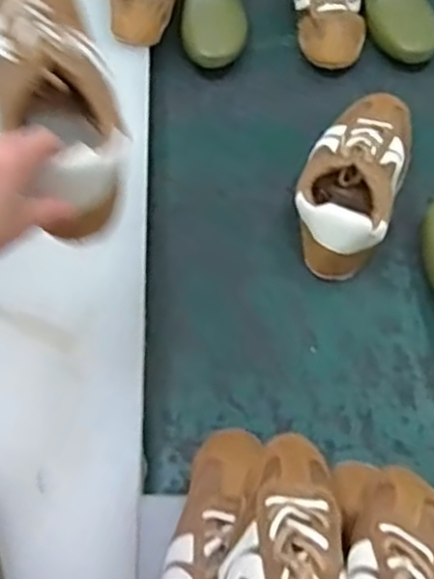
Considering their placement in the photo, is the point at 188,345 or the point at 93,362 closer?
the point at 93,362

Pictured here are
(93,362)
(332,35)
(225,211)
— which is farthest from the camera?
(332,35)

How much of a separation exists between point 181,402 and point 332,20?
52.8 cm

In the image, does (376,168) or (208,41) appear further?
(208,41)

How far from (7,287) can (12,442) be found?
150 millimetres

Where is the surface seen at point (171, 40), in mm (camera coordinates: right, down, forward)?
(-61, -337, 904)

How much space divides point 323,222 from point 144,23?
0.366m

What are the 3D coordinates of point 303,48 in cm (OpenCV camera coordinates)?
(11.5, -32.2, 91.5)

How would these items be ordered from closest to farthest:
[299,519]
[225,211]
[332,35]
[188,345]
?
[299,519] < [188,345] < [225,211] < [332,35]

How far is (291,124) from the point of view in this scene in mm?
845

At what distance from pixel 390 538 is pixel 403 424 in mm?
207

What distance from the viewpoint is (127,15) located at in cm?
84.7

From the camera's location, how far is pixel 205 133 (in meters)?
0.834

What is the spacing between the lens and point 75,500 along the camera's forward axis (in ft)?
1.895

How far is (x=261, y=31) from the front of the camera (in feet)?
3.127

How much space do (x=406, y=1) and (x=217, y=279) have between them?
46.4 cm

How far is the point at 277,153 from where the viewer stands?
823 mm

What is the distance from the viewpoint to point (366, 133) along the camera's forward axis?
2.565 ft

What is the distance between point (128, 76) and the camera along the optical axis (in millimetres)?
846

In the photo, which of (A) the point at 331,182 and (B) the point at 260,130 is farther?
(B) the point at 260,130

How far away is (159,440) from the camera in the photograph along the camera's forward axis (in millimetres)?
651

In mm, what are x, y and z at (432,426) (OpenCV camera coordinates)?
(192, 122, 666)

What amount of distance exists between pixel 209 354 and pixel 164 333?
5.0 centimetres
